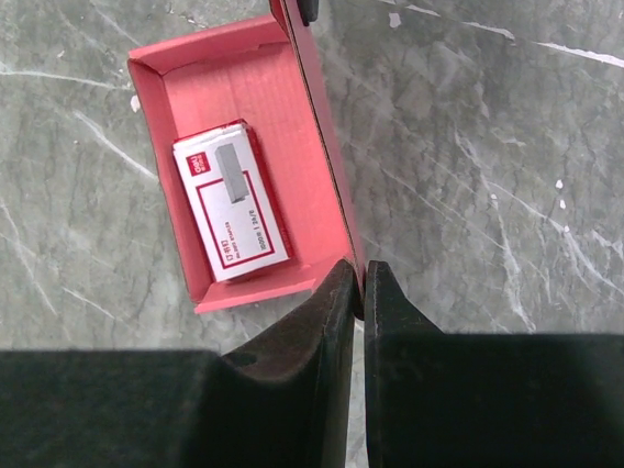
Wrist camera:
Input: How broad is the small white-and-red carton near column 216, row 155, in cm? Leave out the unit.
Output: 3.8
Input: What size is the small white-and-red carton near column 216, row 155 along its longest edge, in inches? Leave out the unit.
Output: 2.8
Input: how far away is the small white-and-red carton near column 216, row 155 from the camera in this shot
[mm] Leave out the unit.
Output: 231
